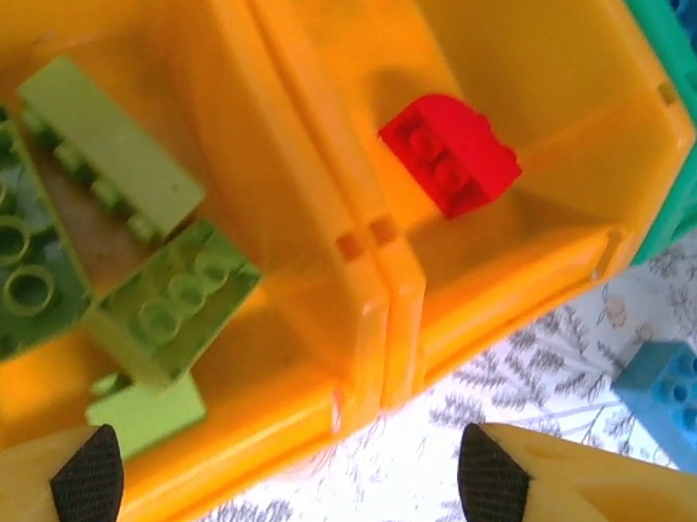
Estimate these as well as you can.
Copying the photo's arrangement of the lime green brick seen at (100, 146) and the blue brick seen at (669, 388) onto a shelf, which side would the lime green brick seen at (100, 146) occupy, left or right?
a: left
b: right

a: left

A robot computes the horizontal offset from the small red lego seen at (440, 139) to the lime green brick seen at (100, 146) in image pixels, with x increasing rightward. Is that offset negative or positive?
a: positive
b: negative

b: negative

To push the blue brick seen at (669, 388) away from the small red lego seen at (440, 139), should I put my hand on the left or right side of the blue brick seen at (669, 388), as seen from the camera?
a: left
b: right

a: left

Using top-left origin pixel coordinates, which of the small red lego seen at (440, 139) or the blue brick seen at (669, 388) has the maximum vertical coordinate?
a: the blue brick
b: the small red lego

a: the blue brick

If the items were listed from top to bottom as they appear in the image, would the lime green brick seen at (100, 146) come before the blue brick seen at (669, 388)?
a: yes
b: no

a: yes

